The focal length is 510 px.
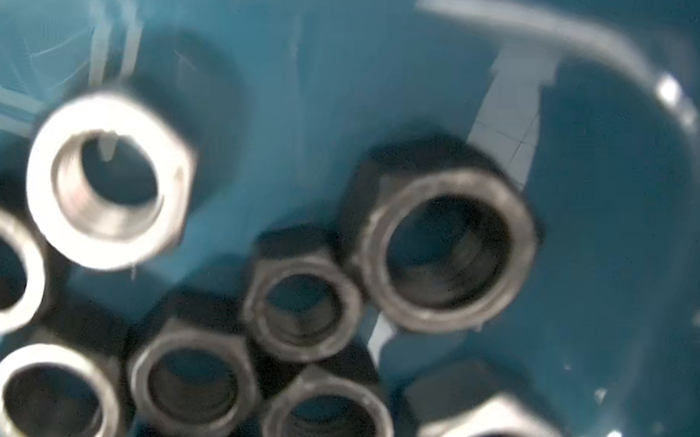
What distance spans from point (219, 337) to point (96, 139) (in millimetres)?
35

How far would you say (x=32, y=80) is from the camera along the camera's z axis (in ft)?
0.220

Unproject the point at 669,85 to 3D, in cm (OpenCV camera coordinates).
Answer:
(4.3, -1.8, 9.0)

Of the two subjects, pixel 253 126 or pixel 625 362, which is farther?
pixel 625 362

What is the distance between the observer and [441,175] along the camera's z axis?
73mm

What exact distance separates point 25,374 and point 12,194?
0.102 feet

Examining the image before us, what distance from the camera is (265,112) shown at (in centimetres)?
7.8

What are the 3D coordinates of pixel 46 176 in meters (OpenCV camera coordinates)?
(-0.043, -0.005, 0.063)

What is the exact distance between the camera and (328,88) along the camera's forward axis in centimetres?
7.9

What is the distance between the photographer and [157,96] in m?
0.073

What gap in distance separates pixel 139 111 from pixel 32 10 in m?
0.023

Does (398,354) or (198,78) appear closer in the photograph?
(198,78)

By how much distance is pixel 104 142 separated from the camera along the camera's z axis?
0.230ft

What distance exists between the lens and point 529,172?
9.0cm

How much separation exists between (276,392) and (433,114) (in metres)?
0.048

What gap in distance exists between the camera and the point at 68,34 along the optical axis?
66 mm

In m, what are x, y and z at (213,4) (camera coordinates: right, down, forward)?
(-0.020, -0.029, 0.070)

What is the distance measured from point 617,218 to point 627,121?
0.048ft

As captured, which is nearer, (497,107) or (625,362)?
(497,107)

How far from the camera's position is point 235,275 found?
0.084 metres
